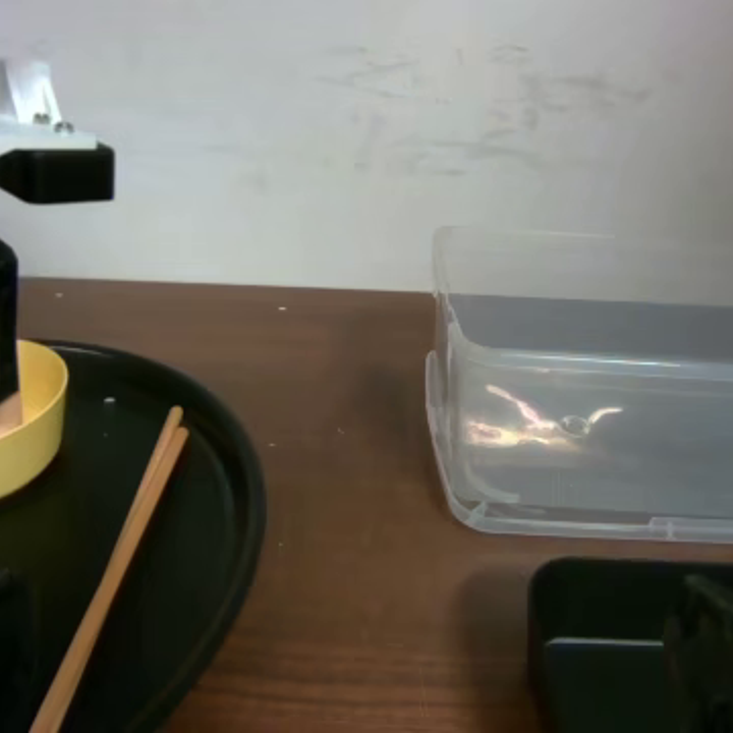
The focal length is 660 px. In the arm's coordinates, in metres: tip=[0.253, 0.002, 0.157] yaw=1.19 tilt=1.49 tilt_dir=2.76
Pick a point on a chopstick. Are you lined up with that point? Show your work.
Chopstick: pixel (90, 634)
Spot straight below the gripper: below the picture
Error right in the picture ≈ -0.099 m
Error up in the picture ≈ 0.110 m
Picture right, in the arm's axes = (cos(yaw), sin(yaw)) = (cos(1.19), sin(1.19)) = (0.372, 0.928)
Picture up, in the arm's axes = (-sin(yaw), cos(yaw)) = (-0.928, 0.372)
Move = error right × picture right + error up × picture up = -0.099 × (0.372, 0.928) + 0.110 × (-0.928, 0.372) = (-0.139, -0.051) m
Goal = tip + move = (0.253, 0.002) + (-0.139, -0.051) = (0.114, -0.049) m
Distance to move = √((-0.139)² + (-0.051)²) = 0.148 m
Lined up (within 0.02 m)? 0.148 ≥ 0.02, so no
